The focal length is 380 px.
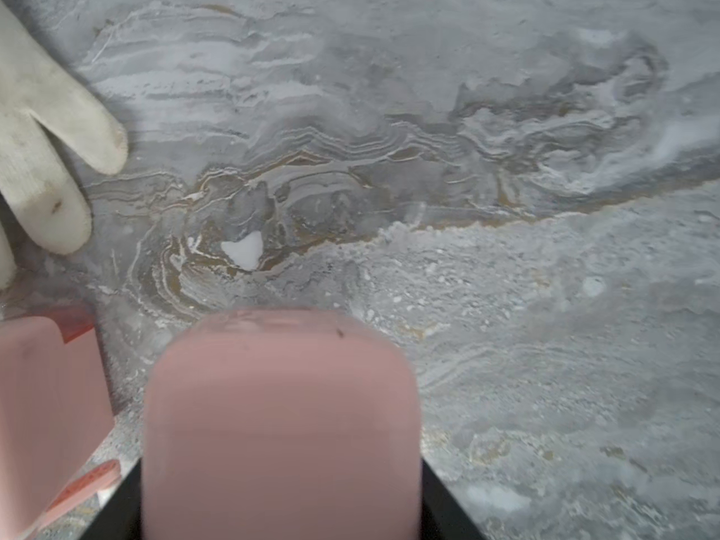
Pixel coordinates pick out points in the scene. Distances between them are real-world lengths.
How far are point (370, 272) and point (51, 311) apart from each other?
160mm

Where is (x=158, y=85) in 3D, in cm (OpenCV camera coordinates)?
(-10.0, -8.6, 16.6)

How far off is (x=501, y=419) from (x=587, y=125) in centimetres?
14.7

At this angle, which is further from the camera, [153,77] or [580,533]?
[580,533]

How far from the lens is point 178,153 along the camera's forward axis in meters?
0.17

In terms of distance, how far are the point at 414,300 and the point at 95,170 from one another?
17.3 cm

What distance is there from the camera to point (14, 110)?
13.9cm

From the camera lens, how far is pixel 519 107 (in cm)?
20.6

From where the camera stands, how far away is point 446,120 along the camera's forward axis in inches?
7.82

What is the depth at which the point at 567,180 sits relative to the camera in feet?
0.70

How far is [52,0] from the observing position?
0.15 m

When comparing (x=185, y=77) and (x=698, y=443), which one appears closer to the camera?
(x=185, y=77)

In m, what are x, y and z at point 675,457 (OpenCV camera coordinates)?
(0.160, 0.090, 0.240)

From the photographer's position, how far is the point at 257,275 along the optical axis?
18.5 cm

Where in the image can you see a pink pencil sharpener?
[280, 397]

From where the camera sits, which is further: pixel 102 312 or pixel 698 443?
pixel 698 443

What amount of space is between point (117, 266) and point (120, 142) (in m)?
0.06

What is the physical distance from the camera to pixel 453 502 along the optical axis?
86 mm
